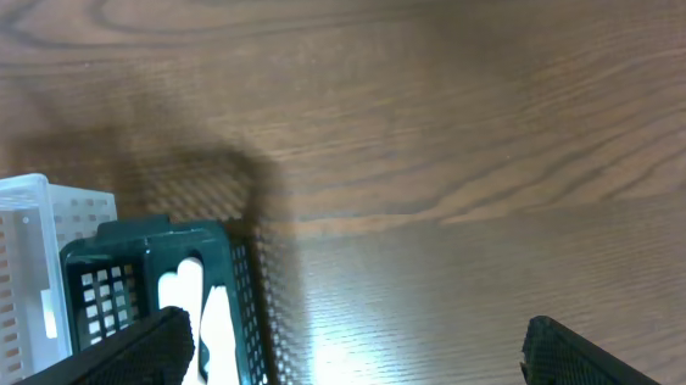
left or right from the gripper to the white perforated plastic basket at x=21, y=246:
left
remaining stroke from the fingertips to the white perforated plastic basket (centimetres):
24.3
